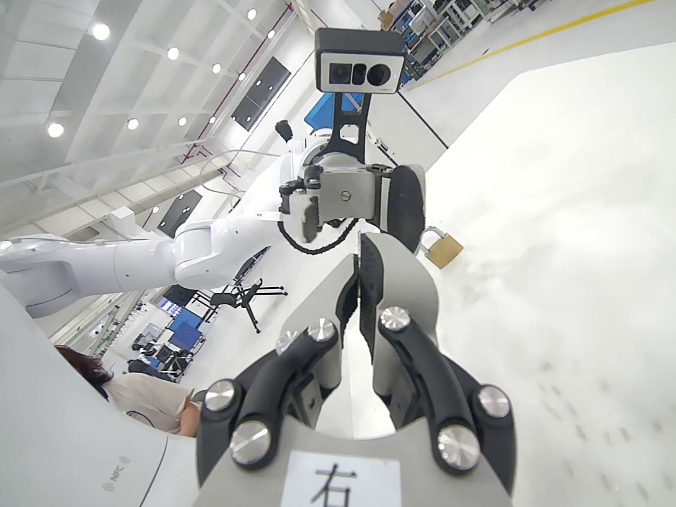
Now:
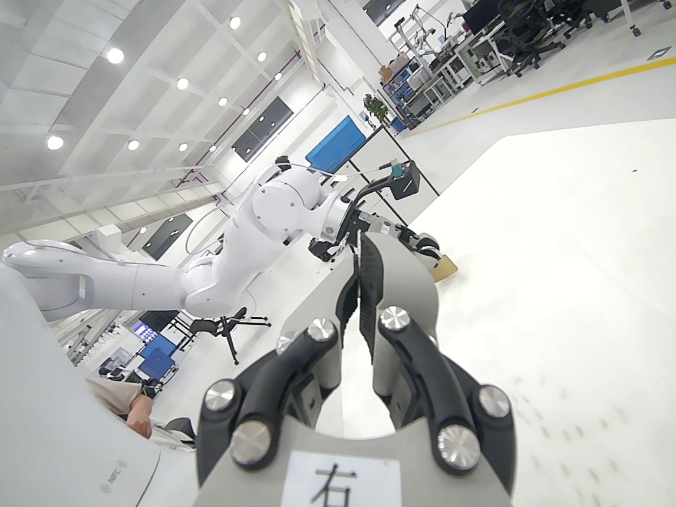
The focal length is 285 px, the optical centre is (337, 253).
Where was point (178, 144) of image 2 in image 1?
[178, 118]
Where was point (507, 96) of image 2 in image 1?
[520, 33]
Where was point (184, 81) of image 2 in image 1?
[175, 50]
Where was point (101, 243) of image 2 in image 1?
[117, 226]
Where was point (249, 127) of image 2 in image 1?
[246, 93]
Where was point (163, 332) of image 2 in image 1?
[188, 306]
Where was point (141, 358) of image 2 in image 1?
[170, 332]
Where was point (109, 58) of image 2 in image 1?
[95, 34]
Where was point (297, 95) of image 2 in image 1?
[293, 53]
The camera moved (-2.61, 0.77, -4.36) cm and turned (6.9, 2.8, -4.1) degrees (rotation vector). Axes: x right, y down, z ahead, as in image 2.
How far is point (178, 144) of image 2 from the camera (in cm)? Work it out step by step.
Match in image 1: (178, 118)
Lens distortion: small
Corrected for the turn = (178, 118) rotated by (-6.9, -2.8, 4.1) degrees = (177, 144)
Parallax in x = 177 - 178 = -1 px, too small to triangulate
Depth ≈ 577.1 cm
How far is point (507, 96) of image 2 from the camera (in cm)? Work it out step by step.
Match in image 1: (520, 33)
Lens distortion: too large to triangulate
Depth ≈ 341.8 cm
